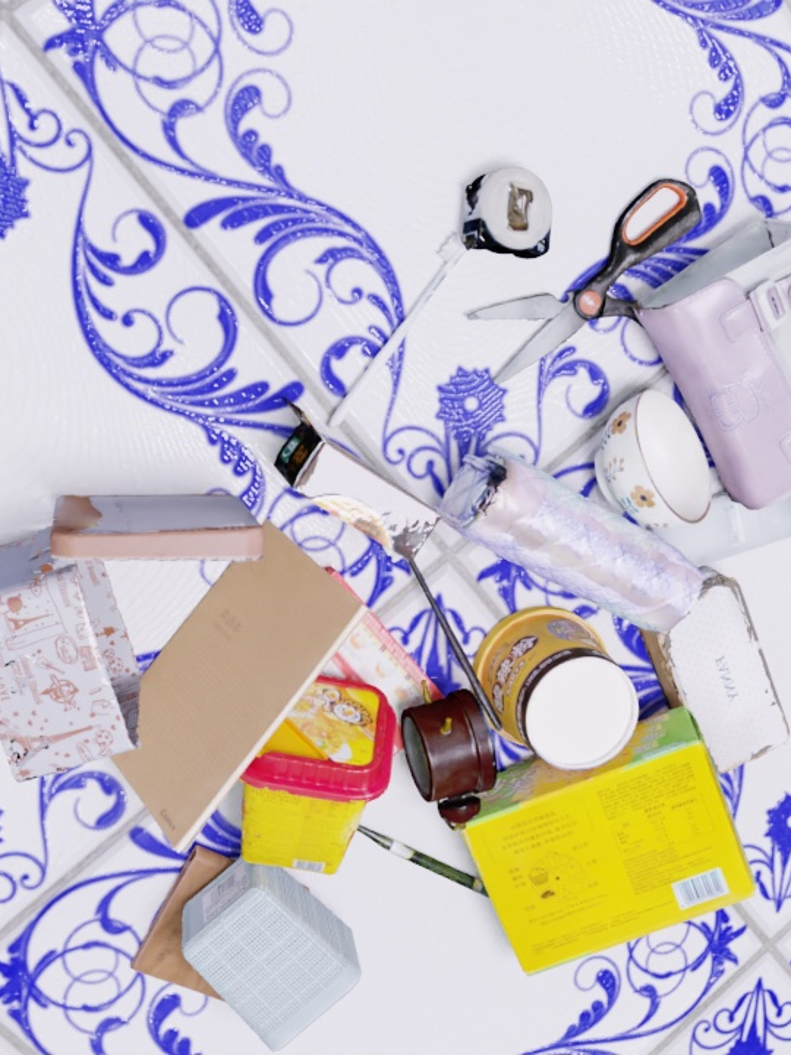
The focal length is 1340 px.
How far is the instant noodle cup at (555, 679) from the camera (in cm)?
108.0
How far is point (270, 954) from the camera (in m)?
0.985
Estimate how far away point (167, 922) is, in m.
1.063
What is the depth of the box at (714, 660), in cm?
115.8
